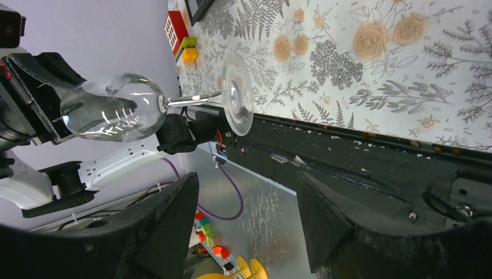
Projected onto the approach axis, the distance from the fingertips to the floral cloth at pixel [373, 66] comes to 17.3 centimetres.
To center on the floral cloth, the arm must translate right.
